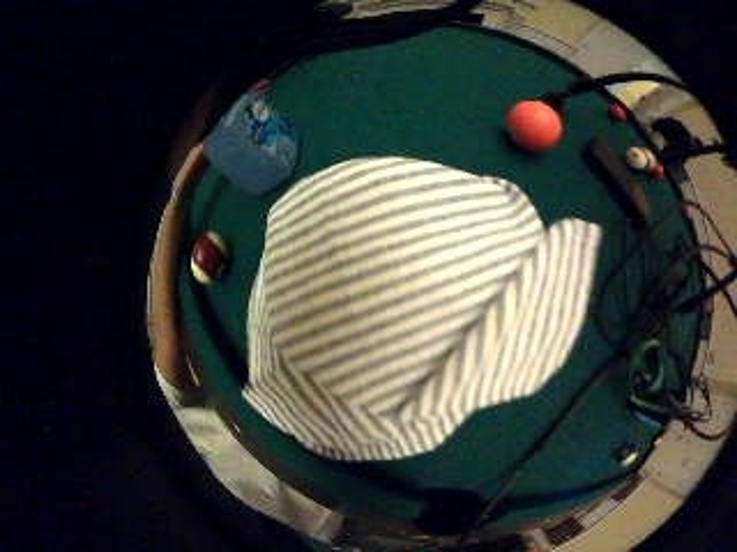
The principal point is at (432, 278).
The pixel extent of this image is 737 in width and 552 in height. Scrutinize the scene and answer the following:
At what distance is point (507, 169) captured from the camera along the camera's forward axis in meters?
0.162

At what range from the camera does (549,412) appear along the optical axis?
0.471ft
